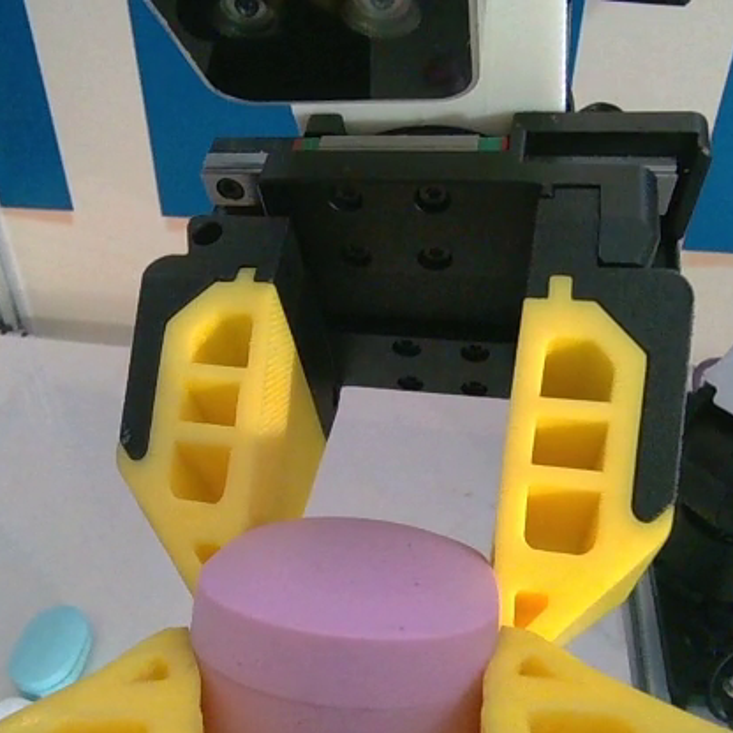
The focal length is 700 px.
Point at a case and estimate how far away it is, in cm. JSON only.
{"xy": [347, 670], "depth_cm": 7.0}
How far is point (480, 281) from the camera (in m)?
0.14
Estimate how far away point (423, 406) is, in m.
0.67
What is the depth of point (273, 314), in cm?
12.6
